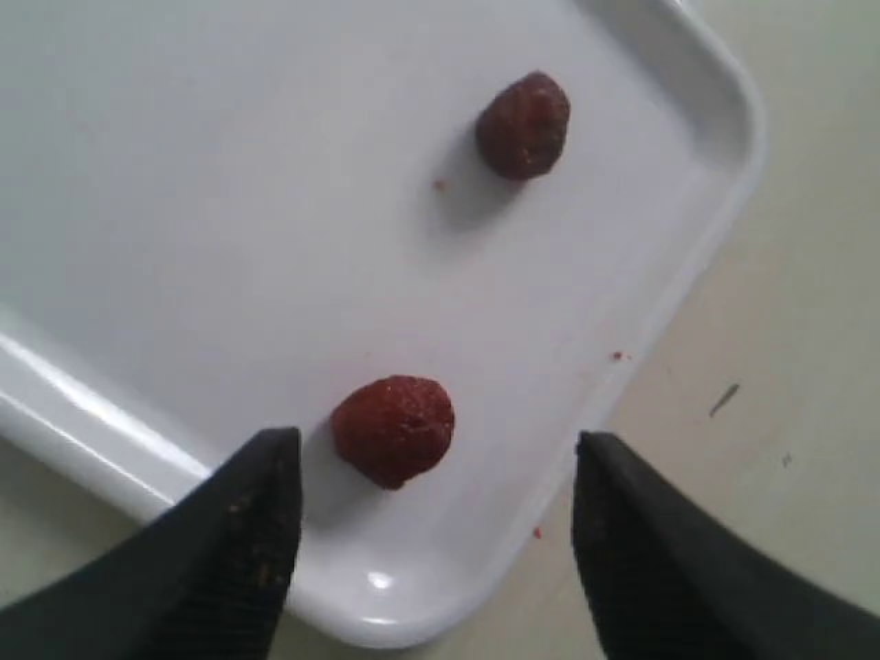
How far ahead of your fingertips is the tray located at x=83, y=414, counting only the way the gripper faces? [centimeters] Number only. 3.0
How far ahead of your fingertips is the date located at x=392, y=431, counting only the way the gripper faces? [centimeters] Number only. 3.2
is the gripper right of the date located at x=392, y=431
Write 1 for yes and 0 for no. 1
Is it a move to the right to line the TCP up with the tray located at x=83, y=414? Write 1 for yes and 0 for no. 0
